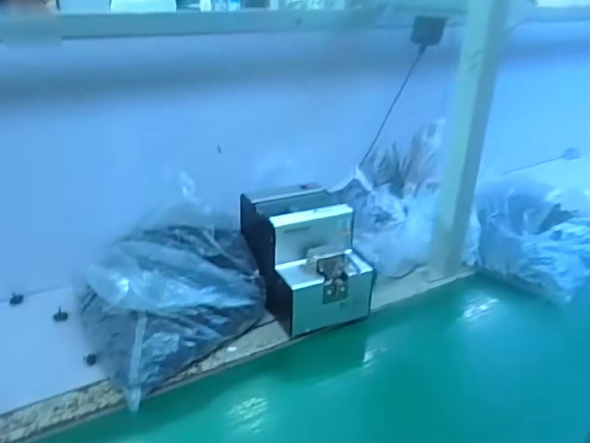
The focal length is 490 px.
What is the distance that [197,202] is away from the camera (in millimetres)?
674

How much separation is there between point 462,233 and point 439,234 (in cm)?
3.8

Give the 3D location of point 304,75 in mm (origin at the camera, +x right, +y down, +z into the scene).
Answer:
(18, -282, 930)

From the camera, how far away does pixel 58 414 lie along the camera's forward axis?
533 mm

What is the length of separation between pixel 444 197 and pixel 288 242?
10.99 inches

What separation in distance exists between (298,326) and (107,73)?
68.7cm

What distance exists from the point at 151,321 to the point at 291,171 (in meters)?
0.456

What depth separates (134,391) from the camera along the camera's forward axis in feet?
1.804

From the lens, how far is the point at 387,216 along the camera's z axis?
87.1 cm

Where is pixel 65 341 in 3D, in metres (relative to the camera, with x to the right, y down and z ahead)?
(-0.305, 0.160, 0.638)

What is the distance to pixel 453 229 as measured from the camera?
78.5 cm

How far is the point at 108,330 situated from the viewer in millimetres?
590

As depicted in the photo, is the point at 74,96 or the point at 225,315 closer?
the point at 225,315

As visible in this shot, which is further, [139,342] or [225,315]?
[225,315]

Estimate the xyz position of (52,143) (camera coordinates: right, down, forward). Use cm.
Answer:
(-51.1, -16.3, 98.5)

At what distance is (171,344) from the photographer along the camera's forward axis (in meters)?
0.580

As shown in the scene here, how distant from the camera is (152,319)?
1.959 ft

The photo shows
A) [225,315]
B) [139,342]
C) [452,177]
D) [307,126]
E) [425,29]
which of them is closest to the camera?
[139,342]

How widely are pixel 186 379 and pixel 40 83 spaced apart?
0.693 metres

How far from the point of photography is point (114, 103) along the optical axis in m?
1.032

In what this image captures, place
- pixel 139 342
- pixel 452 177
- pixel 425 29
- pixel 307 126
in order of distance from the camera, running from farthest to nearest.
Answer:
1. pixel 307 126
2. pixel 425 29
3. pixel 452 177
4. pixel 139 342

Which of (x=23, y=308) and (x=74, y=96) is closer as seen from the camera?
(x=23, y=308)

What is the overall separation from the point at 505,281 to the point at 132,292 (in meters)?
0.576
